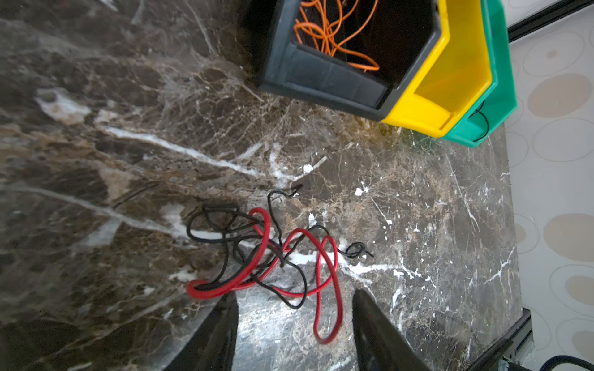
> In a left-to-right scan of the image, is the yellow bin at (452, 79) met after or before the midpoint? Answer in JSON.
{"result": "after"}
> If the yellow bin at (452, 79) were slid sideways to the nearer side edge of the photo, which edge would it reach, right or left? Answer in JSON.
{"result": "right"}
